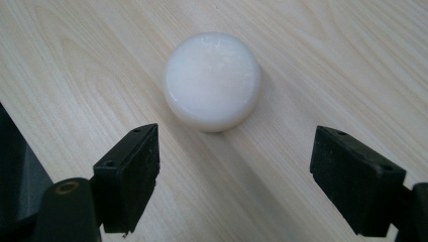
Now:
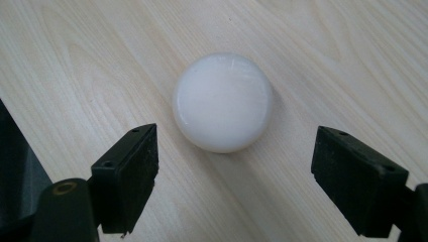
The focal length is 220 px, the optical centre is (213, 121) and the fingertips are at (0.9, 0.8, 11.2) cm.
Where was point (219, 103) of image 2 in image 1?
[208, 79]
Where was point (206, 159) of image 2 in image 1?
[199, 141]
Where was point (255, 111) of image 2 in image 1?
[243, 85]
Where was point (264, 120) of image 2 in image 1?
[254, 93]
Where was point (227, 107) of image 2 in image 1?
[215, 82]
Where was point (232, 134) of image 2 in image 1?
[222, 108]
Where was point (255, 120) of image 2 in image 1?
[244, 93]
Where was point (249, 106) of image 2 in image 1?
[237, 80]
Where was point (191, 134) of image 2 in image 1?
[180, 110]
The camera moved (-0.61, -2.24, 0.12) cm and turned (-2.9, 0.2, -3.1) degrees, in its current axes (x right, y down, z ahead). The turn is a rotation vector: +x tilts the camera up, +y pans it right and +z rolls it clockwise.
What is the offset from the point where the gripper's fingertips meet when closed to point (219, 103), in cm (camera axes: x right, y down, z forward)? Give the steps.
Match in image 1: (208, 79)
Lens distortion: small
With the camera's turn undone = (208, 79) rotated by (2.9, -0.2, 3.1) degrees = (210, 67)
Disparity in y = 67 - 103 = -36 px
Pixels from centre = 67 - 121 = -54 px
Depth = (focal length · move down - pixels from centre · move ahead) / disparity = (220 · (-2.24) - (-54) · 0.12) / (-36) = (-492.8 - (-6.48)) / (-36) = -486.32 / (-36) = 13.5 cm
Right of the camera = (x - centre x) · depth / focal length = (219 - 213) · 13.5 / 220 = 0.4 cm
Down from the camera = (y - centre y) · depth / focal length = (103 - 121) · 13.5 / 220 = -1.1 cm
Offset = (right, down, depth) - fingertips = (0.4, -1.1, 13.5) - (0.9, 0.8, 11.2) = (-0.5, -1.9, 2.3) cm
If I closed now, would that point be between the fingertips? no
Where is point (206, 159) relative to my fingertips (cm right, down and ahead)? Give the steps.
Match in image 1: (199, 141)
Lens distortion: small
With the camera's turn undone = (199, 141) rotated by (2.9, -0.2, 3.1) degrees = (198, 129)
Disparity in y = 129 - 159 = -30 px
Pixels from centre = 129 - 121 = 8 px
Depth = (focal length · move down - pixels from centre · move ahead) / disparity = (220 · (-2.24) - 8 · 0.12) / (-30) = (-492.8 - 0.96) / (-30) = -493.76 / (-30) = 16.5 cm
Right of the camera = (x - centre x) · depth / focal length = (206 - 213) · 16.5 / 220 = -0.5 cm
Down from the camera = (y - centre y) · depth / focal length = (159 - 121) · 16.5 / 220 = 2.9 cm
Offset = (right, down, depth) - fingertips = (-0.5, 2.9, 16.5) - (0.9, 0.8, 11.2) = (-1.4, 2.1, 5.3) cm
If I closed now, would that point be between the fingertips? no
